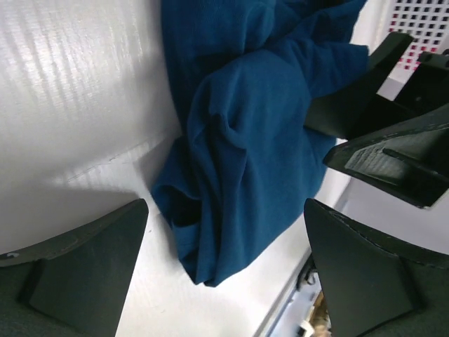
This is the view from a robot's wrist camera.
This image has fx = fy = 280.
measured fingertip distance to the navy cloth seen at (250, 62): 7 centimetres.
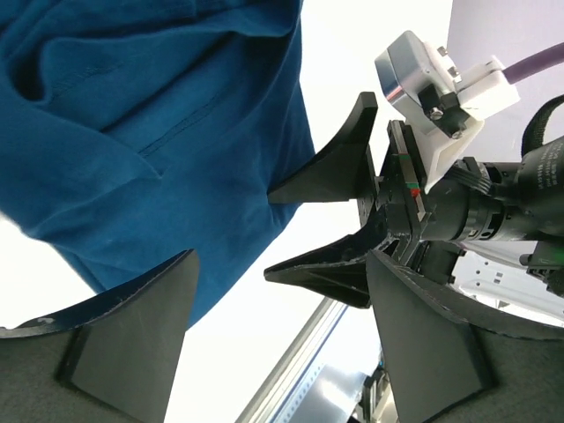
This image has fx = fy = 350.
measured fingertip distance to the navy cloth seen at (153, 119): 10 centimetres.
